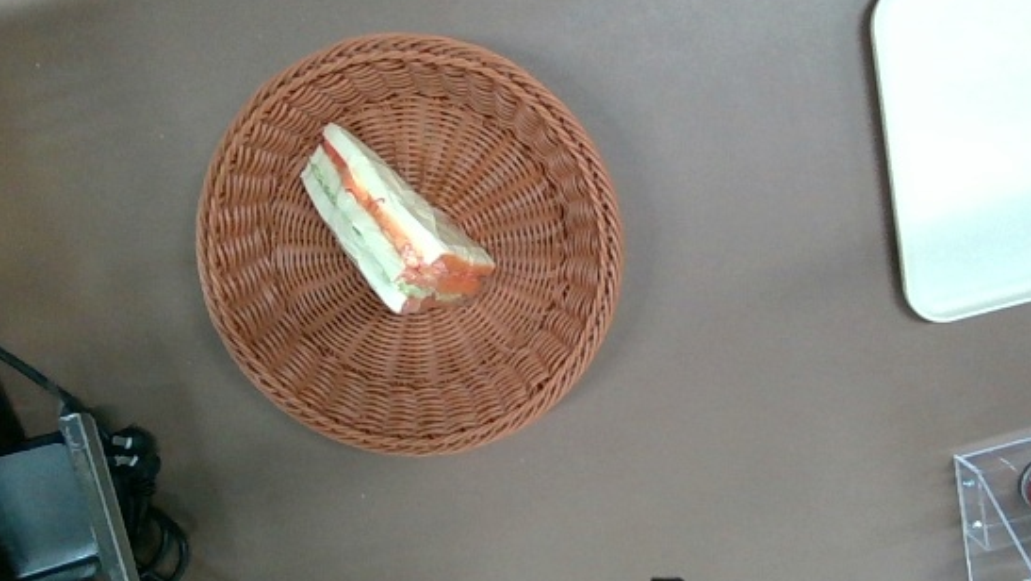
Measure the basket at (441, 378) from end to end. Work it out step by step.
Real size ≈ 28.9 cm
Endpoints: (196, 244), (621, 244)
Apparent size = 621 − 196 = 425 px
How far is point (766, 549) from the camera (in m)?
0.63
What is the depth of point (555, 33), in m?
0.53
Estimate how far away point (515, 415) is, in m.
0.53
